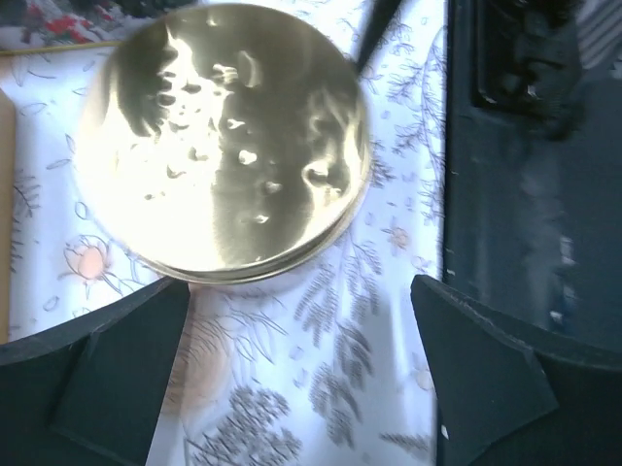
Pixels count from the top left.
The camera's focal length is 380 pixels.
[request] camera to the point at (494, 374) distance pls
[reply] The point at (494, 374) is at a depth of 9 centimetres.
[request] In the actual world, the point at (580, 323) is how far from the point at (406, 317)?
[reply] As the crow flies, the point at (580, 323) to the point at (406, 317) is 9 centimetres.
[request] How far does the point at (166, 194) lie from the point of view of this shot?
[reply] The camera is separated from the point at (166, 194) by 10 centimetres.
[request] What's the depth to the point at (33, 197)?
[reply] Relative to the camera, the point at (33, 197) sits at a depth of 16 centimetres.
